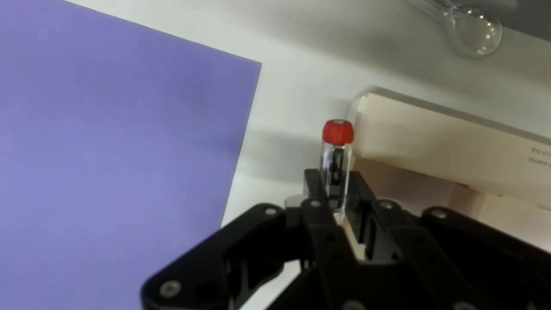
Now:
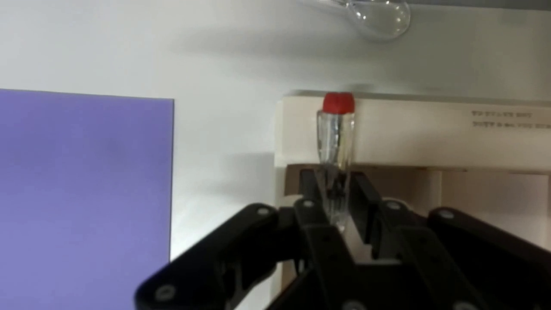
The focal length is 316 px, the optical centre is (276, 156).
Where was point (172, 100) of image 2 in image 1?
[260, 63]
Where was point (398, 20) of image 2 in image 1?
[488, 36]
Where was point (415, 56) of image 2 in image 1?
[492, 79]
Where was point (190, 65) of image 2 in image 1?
[283, 36]
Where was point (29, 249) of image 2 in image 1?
[99, 173]
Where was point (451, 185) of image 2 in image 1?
[485, 205]
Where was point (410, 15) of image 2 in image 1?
[501, 36]
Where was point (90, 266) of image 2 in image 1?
[151, 201]
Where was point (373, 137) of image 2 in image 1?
[439, 150]
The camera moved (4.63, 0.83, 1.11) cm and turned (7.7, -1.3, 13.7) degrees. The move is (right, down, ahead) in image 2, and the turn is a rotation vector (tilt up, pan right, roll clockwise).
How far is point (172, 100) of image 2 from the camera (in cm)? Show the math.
In image 1: (260, 63)
Lens distortion: small
With the camera's turn undone = (260, 63) rotated by (-7.7, 1.3, -13.7) degrees = (252, 113)
Shift in x = 252 - 172 = 80 px
Pixels from centre = 252 - 276 = -24 px
Depth = (focal length * move right - pixels from centre * move ahead) / shift = (316 * 4.63 - (-24) * 1.11) / 80 = (1463.08 - (-26.64)) / 80 = 1489.72 / 80 = 18.6 cm
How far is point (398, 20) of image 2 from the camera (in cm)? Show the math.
In image 1: (488, 36)
Lens distortion: small
With the camera's turn undone = (488, 36) rotated by (-7.7, 1.3, -13.7) degrees = (459, 36)
Shift in x = 459 - 398 = 61 px
Pixels from centre = 459 - 276 = 183 px
Depth = (focal length * move right - pixels from centre * move ahead) / shift = (316 * 4.63 - 183 * 1.11) / 61 = (1463.08 - 203.13) / 61 = 1259.95 / 61 = 20.7 cm
